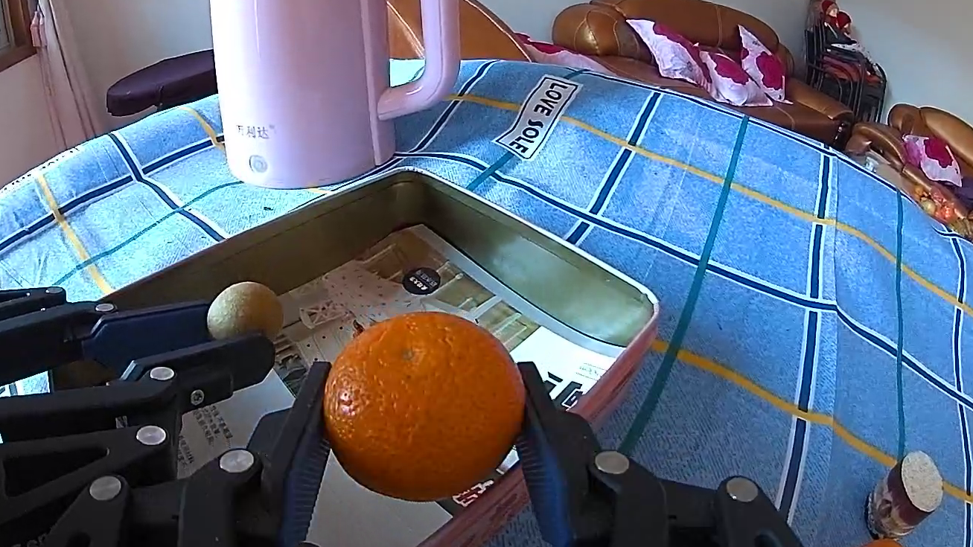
> What distance is there between the orange near (423, 405) and the pink kettle near (302, 40)?
26 cm
> 8 cm wide hole, the orange pass or not
Yes or no?
yes
> Which is the closer of the two, the small fruit or the pink kettle?
the small fruit
